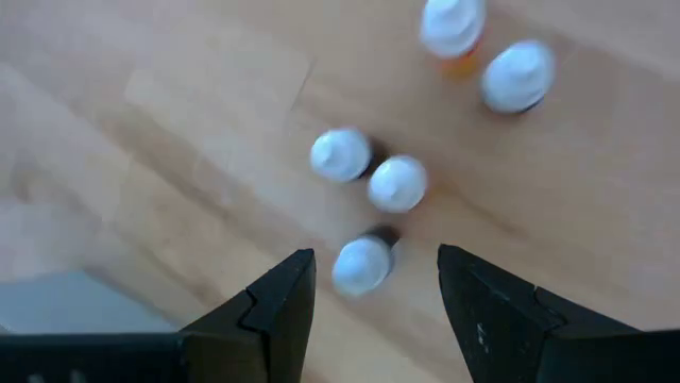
Please say if the bottle located at x=517, y=78 is on the left or right of the tool.
=> Right.
What's the camera depth reading for the bottle located at x=517, y=78? Roughly is fine.
=> 9 cm.
For the gripper to line up with the bottle located at x=517, y=78, what vertical move in the tool frame is needed? Roughly is fine.
=> Up: 5 cm.
